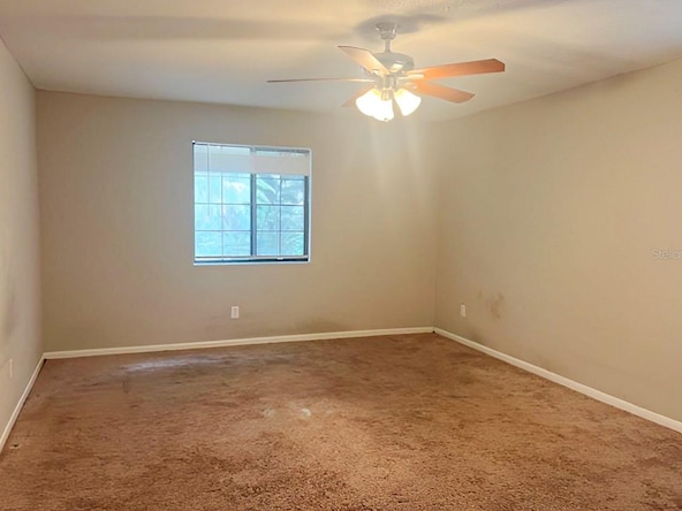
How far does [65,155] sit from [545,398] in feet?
14.0

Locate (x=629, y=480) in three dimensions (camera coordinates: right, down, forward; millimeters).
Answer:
(1424, 1112, 2503)

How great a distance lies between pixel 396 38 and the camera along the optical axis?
9.09ft

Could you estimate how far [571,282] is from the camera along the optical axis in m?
3.83

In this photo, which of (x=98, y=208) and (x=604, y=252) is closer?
(x=604, y=252)

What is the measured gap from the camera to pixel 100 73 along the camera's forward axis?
141 inches

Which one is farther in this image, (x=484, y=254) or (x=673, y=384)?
(x=484, y=254)

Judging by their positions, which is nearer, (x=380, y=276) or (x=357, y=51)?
(x=357, y=51)

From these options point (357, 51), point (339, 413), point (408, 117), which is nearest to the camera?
point (357, 51)

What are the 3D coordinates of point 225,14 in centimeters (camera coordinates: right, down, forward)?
(-56, -117, 246)

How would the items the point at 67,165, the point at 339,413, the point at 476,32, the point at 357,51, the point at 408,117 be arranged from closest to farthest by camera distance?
the point at 357,51, the point at 476,32, the point at 339,413, the point at 67,165, the point at 408,117

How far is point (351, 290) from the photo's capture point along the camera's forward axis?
525cm

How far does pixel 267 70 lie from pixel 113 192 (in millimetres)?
1930

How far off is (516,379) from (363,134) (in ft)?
9.00

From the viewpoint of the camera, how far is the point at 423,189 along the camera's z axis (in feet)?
17.7

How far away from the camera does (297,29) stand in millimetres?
2638

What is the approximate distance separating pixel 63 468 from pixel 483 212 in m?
3.85

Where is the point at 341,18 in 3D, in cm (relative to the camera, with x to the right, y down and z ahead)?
(0, -116, 248)

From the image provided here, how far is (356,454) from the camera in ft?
8.91

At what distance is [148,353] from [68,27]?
280cm

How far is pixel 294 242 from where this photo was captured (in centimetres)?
512

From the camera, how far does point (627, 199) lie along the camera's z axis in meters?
3.38

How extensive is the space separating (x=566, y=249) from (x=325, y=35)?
2.42m
